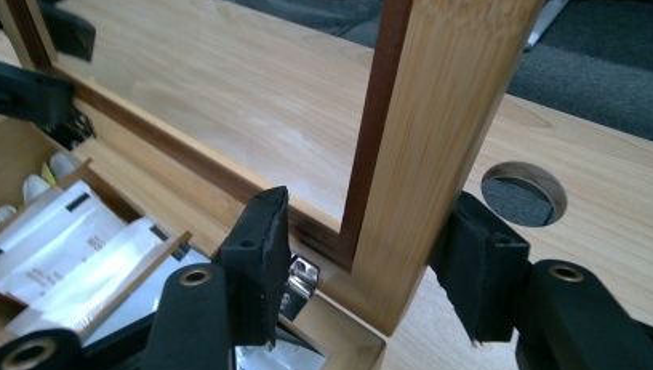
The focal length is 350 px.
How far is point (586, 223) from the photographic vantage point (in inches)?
7.79

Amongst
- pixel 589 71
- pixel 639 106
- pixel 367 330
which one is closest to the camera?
pixel 367 330

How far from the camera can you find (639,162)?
0.720 ft

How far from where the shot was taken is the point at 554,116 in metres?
0.25

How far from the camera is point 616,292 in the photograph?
0.571 feet

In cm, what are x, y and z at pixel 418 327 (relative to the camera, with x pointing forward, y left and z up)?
(17.3, -4.6, -7.2)

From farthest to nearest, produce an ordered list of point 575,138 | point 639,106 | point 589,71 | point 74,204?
point 589,71, point 639,106, point 575,138, point 74,204

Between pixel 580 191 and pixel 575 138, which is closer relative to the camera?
pixel 580 191

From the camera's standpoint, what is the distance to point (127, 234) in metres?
0.16

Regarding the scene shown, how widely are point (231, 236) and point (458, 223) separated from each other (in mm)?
50

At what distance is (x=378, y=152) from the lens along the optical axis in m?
0.07

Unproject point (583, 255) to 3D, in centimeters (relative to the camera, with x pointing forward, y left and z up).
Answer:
(18.7, -14.1, -3.9)

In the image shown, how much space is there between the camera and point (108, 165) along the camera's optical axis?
0.509 ft

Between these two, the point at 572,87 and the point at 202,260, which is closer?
the point at 202,260

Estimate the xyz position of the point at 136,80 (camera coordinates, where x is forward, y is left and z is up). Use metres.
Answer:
(0.320, 0.174, 0.096)

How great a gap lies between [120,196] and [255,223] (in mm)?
118

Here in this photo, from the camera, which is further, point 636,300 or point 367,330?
point 636,300

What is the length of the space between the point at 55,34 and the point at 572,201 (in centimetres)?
31.7

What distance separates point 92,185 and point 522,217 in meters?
0.23

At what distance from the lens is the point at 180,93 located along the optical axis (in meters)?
0.30

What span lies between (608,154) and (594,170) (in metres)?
0.02

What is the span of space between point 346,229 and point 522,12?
0.06 m

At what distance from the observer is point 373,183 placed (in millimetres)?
70
